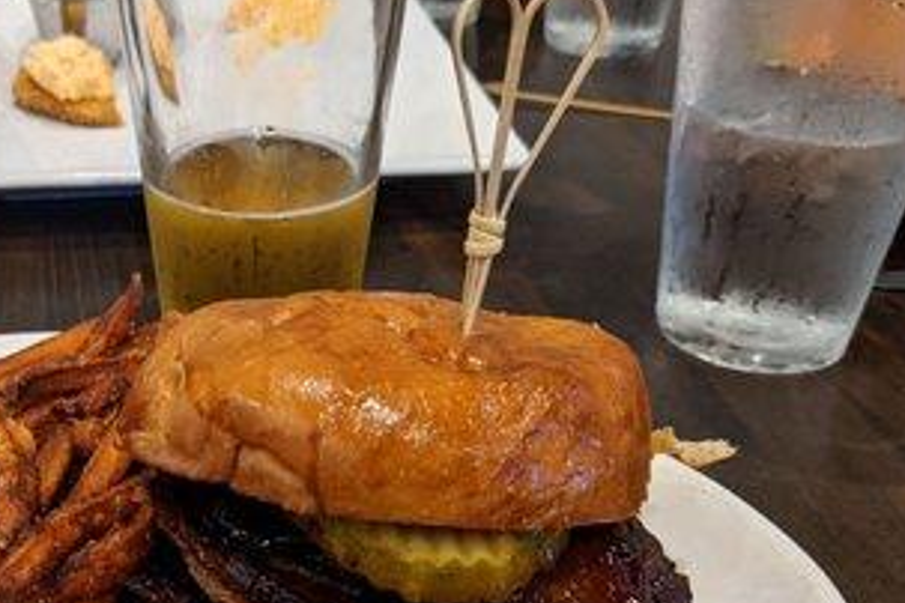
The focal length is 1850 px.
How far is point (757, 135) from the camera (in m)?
0.549
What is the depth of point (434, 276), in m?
0.637
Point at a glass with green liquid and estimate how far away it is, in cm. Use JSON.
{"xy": [258, 67], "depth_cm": 55.5}
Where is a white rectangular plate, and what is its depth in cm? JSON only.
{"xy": [73, 156], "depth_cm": 68.2}
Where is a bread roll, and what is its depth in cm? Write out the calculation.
Location: (398, 413)
Edges: (135, 389), (643, 437)
Size in pixels = sqrt((643 - 135)^2 + (437 - 389)^2) = 510 px
Physical size: about 10.6 cm
Depth = focal length * physical size / size in pixels = 1850 * 10.6 / 510 = 38.5 cm
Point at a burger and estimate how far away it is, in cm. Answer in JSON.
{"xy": [407, 550], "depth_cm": 38.5}
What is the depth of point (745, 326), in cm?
58.0
